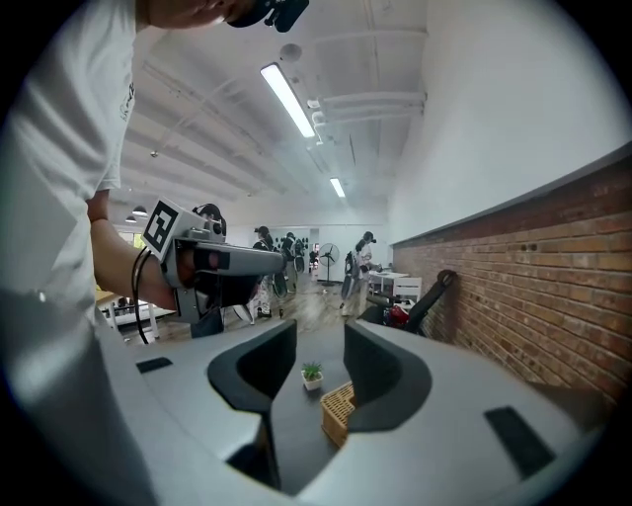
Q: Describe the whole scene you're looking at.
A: My gripper's black-padded jaws are open in front of a grey surface holding a small green plant in a white pot and a woven tan basket. A person in a white shirt stands close by on the left, holding a grey device with a black-and-white marker on it. Behind is a large room with a white ceiling, a brick wall on the right, a standing fan and several other people.
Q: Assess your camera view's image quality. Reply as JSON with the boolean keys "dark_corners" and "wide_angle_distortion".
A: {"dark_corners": true, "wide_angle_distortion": true}
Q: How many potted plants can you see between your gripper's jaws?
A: Just one
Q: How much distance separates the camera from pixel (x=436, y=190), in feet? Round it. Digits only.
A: 4
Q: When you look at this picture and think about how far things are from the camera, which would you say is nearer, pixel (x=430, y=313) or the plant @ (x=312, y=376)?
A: plant @ (x=312, y=376)
